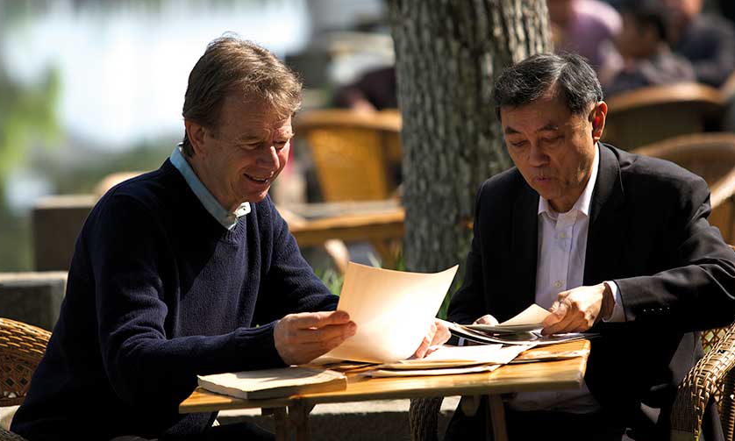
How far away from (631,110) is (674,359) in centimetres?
907

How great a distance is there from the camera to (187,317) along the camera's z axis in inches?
225

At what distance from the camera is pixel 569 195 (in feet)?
20.1

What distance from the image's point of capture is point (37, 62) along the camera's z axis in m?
37.3

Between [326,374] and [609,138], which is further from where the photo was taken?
[609,138]

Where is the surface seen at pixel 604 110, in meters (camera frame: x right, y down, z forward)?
(0.57, -0.26, 6.02)

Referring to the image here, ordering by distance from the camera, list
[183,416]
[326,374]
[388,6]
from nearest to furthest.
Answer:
[326,374], [183,416], [388,6]

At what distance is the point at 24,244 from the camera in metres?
28.9

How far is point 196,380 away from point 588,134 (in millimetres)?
1312

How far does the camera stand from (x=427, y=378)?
488 centimetres

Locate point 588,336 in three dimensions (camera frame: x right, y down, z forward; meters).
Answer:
(0.50, 0.26, 5.78)

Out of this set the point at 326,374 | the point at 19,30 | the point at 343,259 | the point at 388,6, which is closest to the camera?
the point at 326,374

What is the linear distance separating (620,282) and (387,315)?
73 centimetres

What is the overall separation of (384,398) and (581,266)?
1439mm

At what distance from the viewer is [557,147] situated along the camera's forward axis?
5.91 metres

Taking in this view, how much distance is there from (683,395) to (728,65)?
487 inches

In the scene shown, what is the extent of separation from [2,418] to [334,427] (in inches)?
41.6

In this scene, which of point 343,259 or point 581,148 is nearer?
point 581,148

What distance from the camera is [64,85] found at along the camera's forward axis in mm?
37159

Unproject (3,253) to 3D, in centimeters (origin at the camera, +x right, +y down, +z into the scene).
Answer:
(-406, 37, 2816)

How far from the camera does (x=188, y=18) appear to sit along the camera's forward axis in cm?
3927

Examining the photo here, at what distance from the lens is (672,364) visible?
5939 millimetres

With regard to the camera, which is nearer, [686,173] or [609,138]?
[686,173]
